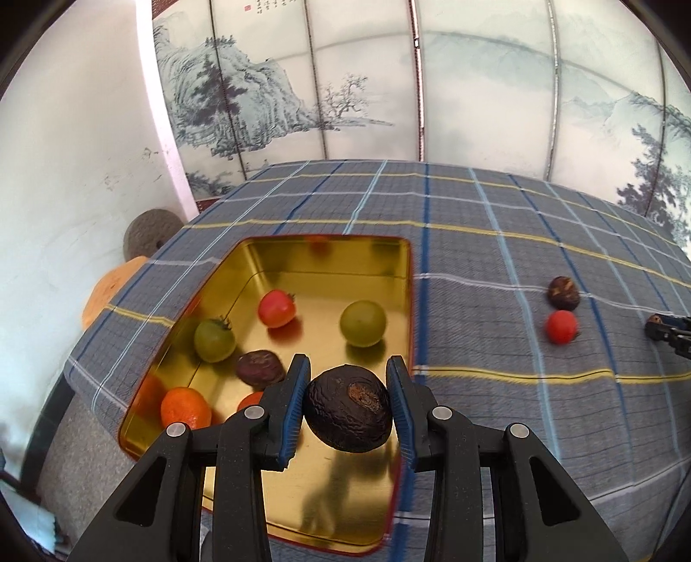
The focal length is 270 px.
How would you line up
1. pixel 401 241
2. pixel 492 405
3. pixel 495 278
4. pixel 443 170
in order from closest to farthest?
pixel 492 405 < pixel 401 241 < pixel 495 278 < pixel 443 170

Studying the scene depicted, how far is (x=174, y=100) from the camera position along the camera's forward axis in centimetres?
99.2

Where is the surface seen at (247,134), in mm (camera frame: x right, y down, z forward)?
(-502, -805, 1117)

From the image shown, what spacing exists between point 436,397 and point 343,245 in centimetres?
15.7

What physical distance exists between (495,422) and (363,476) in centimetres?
9.6

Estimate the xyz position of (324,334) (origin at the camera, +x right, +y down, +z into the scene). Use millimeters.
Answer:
(-18, 36, 225)

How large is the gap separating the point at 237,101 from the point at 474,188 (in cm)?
121.8

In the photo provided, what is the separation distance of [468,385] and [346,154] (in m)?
1.10

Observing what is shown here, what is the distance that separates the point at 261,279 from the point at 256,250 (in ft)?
0.11

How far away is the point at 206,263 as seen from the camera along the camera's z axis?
0.33 metres

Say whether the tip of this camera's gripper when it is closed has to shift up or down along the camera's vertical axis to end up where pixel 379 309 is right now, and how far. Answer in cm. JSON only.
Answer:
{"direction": "up", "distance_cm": 2.2}

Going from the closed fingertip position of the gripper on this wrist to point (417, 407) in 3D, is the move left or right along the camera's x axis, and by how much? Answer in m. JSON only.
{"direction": "right", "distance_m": 0.023}

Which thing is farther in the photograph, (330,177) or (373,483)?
(330,177)

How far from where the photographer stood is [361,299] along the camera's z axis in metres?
0.25

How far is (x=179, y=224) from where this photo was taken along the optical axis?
55.59 inches

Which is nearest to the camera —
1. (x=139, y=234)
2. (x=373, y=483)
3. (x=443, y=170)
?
(x=373, y=483)

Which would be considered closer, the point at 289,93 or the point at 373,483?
the point at 373,483

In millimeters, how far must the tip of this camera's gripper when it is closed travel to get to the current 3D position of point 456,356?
107

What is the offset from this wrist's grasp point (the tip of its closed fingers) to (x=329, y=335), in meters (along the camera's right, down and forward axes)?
(-0.014, 0.002, 0.093)

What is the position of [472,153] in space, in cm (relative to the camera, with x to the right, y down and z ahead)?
(44.2, -48.5, 76.3)

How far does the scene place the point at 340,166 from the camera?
581 mm

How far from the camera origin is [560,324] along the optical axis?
0.564 feet

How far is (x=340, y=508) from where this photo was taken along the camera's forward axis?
12.1 cm

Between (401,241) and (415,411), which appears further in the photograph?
(401,241)

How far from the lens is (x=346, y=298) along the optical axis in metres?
0.25

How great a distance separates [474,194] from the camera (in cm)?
41.4

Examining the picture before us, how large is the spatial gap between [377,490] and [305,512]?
1.86 inches
